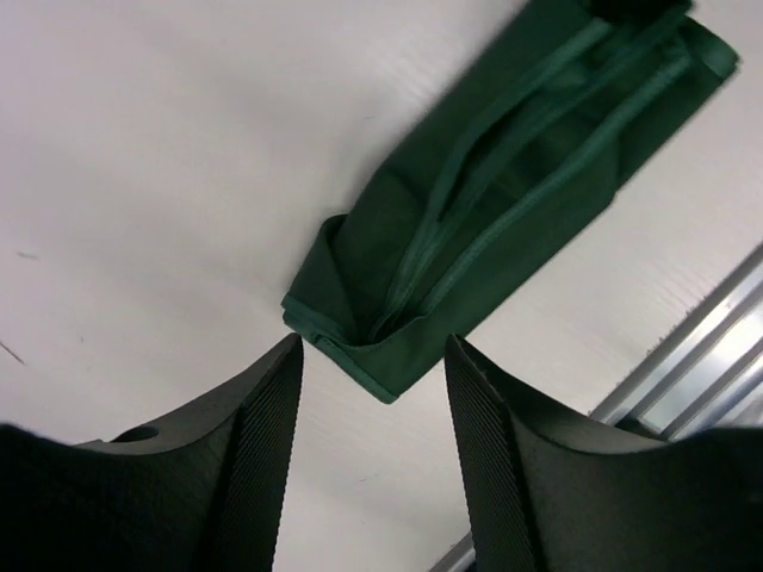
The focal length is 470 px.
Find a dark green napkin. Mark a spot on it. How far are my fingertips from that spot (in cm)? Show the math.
Where the fingertips would meet: at (372, 346), depth ≈ 14.9 cm
Dark green napkin: at (531, 143), depth ≈ 22.2 cm
Forward = object depth − fingertip depth = 22.2 − 14.9 = 7.3 cm
Right of the fingertips ≈ 7.4 cm
Down from the fingertips ≈ -8.7 cm
Distance = √(forward² + right² + down²) = √(7.3² + 7.4² + (-8.7)²) = 13.6 cm
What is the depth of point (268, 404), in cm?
10.2
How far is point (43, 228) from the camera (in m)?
0.249
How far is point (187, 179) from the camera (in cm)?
24.2
